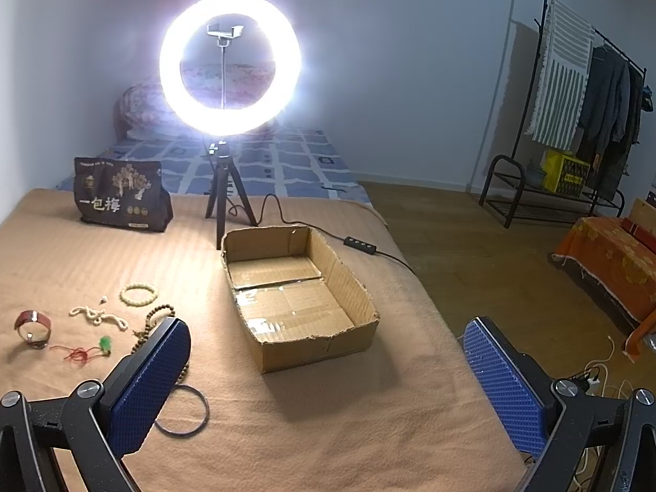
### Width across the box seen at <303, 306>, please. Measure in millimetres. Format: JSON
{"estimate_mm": 180}

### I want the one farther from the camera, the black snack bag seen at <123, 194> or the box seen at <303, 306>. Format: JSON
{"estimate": "black snack bag"}

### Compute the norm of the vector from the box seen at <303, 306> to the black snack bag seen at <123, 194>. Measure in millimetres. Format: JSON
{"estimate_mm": 440}

